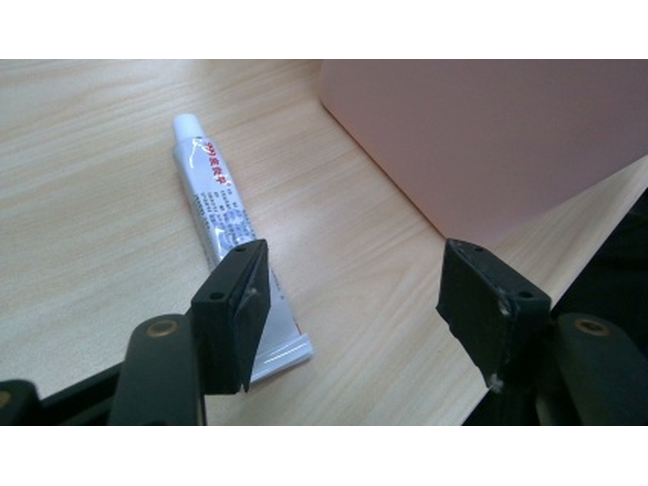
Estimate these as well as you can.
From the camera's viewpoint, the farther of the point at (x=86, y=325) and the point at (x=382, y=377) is the point at (x=382, y=377).
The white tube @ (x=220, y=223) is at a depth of 14.6 cm.
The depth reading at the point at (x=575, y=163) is 12.4 cm.
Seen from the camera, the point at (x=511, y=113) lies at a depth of 13.0 cm.
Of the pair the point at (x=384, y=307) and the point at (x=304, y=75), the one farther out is the point at (x=304, y=75).
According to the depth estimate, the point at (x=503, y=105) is 13.1 cm from the camera.
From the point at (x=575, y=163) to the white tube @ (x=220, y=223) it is 14.3 cm.
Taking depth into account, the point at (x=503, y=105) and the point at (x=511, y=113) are 0.4 cm apart.
